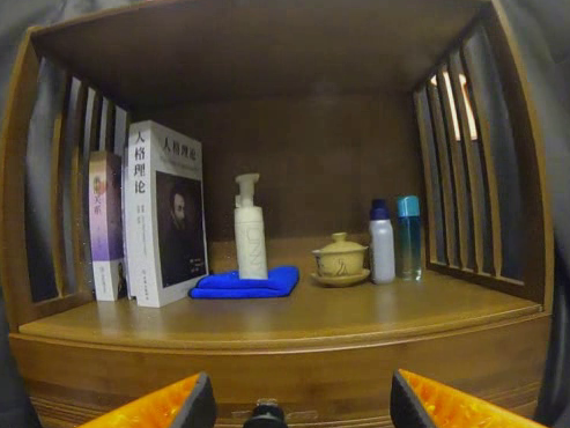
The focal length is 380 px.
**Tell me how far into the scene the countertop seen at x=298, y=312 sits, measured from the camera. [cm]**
It's roughly 39.6 centimeters from the lens.

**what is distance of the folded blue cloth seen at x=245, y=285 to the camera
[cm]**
Somewhere near 49.6 centimeters.

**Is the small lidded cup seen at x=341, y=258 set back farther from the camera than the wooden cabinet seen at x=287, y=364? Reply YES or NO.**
YES

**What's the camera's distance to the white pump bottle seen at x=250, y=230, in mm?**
Its depth is about 553 millimeters.

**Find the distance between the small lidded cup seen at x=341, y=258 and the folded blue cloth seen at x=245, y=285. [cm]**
It comes to 14.0 centimeters.

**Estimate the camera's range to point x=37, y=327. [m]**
0.316 meters or so.

